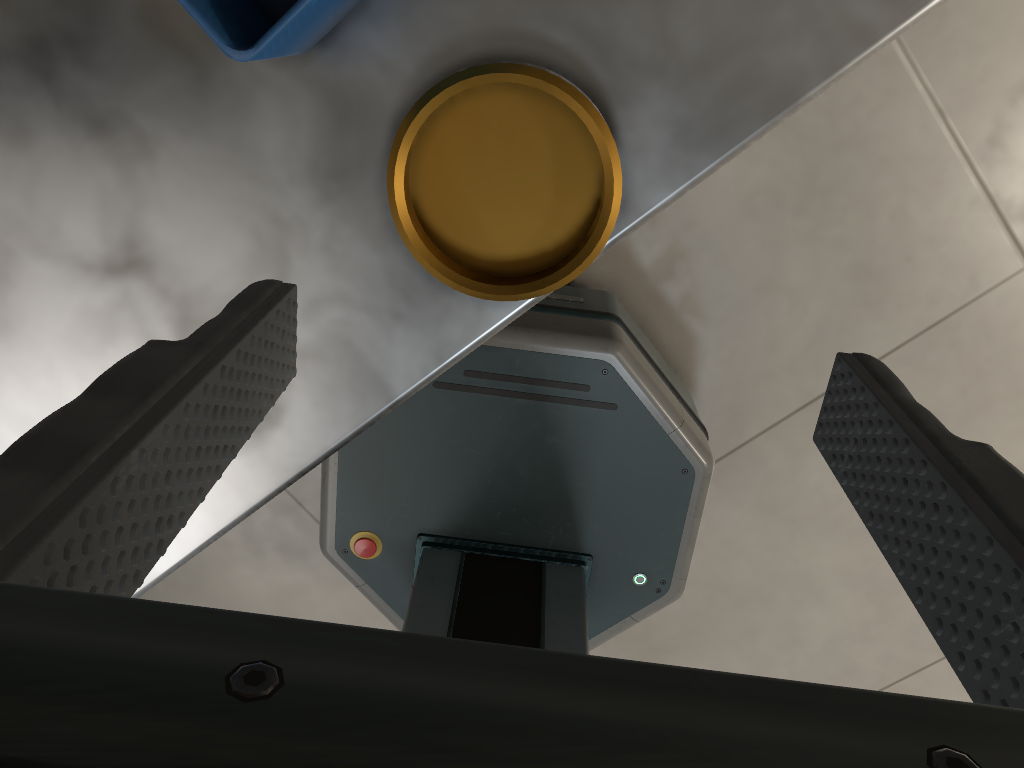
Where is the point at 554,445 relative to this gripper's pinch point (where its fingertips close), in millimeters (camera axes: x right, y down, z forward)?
(46, 89, 958)

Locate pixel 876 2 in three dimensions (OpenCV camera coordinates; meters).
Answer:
(0.161, -0.169, 0.378)

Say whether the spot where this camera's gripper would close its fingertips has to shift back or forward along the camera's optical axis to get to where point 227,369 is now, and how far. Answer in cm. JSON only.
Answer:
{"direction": "back", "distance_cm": 4.9}

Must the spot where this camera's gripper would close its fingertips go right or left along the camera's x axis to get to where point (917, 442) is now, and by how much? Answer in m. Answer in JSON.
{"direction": "right", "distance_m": 0.064}

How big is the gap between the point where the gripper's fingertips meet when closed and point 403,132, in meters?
0.22

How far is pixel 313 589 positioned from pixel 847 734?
5.312ft

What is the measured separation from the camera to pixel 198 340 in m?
0.16

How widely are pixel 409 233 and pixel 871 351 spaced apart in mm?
1144

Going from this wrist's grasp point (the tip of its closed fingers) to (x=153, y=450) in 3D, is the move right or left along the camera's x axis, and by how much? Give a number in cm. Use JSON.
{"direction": "left", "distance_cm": 6.7}

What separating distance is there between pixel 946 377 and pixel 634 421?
586 millimetres

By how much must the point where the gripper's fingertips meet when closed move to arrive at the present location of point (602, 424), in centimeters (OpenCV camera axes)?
(11.0, 6.0, 94.3)

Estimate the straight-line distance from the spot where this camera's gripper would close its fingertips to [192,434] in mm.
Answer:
92

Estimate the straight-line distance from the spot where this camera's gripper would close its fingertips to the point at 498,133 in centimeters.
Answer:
22.6

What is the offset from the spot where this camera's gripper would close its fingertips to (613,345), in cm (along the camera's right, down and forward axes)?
(12.1, -4.5, 90.4)

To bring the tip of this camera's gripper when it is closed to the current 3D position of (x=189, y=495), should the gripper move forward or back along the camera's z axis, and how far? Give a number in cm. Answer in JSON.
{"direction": "back", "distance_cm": 6.0}

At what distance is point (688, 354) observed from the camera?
4.531 ft

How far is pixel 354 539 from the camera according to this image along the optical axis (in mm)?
1239

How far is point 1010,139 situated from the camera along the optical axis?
1228 millimetres

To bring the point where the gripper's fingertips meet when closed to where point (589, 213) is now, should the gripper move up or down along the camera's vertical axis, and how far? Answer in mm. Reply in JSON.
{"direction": "up", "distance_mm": 78}

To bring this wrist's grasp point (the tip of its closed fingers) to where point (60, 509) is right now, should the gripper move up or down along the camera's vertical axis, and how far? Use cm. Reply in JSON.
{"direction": "down", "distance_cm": 2.1}
